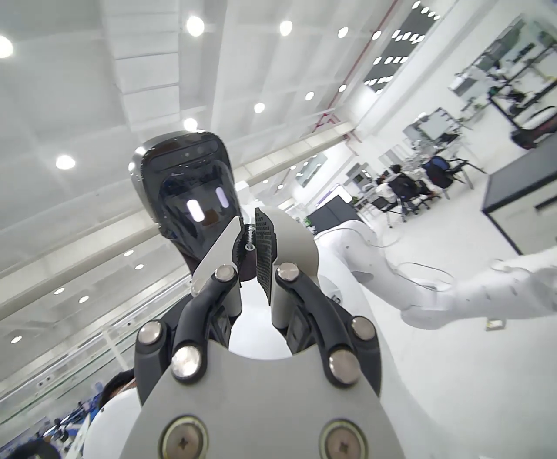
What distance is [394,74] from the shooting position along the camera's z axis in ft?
14.37

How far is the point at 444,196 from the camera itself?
10.549ft

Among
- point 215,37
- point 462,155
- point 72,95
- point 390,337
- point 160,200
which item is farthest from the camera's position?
point 462,155

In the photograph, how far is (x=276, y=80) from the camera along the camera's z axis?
384.1 centimetres

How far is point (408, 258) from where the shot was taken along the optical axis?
8.636ft

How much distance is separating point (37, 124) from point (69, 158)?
1.832 ft

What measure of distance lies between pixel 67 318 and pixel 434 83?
371.12 inches

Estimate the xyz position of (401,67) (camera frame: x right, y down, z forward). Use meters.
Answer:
(2.921, -3.378, 4.161)

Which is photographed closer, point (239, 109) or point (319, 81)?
point (239, 109)

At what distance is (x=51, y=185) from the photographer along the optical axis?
2.87 meters

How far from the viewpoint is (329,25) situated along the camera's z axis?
3430 mm

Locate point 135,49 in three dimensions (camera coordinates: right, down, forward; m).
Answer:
(-1.525, -2.051, 2.304)

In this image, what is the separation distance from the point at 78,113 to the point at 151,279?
3.96m

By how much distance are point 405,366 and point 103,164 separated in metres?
4.31

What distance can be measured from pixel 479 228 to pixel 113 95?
4544mm

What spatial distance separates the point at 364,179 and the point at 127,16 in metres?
5.43

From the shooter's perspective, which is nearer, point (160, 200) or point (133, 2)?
point (160, 200)

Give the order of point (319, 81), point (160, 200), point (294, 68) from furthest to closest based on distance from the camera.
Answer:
point (319, 81), point (294, 68), point (160, 200)

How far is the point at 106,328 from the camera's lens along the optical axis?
4689mm

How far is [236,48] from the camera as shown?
9.621 feet

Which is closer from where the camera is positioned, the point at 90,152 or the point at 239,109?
the point at 90,152

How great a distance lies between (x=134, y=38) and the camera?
7.266ft

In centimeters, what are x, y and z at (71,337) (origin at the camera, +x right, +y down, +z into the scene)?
(-440.0, 255.6, 450.9)
